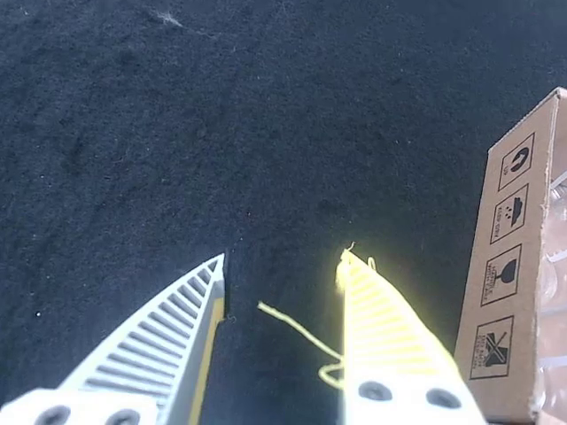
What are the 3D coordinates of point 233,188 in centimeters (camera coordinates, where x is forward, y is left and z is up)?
(20.0, 1.9, 1.0)

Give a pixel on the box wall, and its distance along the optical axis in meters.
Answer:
[514, 266], 0.167 meters

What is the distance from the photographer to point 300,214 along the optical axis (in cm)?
19.9

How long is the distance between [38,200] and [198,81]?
0.103 meters

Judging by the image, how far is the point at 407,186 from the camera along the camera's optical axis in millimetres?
218

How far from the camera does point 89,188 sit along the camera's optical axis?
7.38 inches

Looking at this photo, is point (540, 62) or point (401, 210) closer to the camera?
point (401, 210)

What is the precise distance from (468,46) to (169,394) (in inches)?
11.35

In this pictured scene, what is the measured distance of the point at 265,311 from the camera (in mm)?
176

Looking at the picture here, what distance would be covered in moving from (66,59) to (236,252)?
140 mm

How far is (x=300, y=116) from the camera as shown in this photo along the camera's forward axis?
0.743 ft

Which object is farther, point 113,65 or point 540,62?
point 540,62

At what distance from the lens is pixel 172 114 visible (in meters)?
0.213

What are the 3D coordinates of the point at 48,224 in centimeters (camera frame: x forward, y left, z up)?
(17.7, 9.8, -0.7)

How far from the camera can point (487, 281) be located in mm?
181

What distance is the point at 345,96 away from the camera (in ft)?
0.781

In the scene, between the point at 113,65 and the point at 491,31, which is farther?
the point at 491,31

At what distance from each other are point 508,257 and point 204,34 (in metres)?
0.200
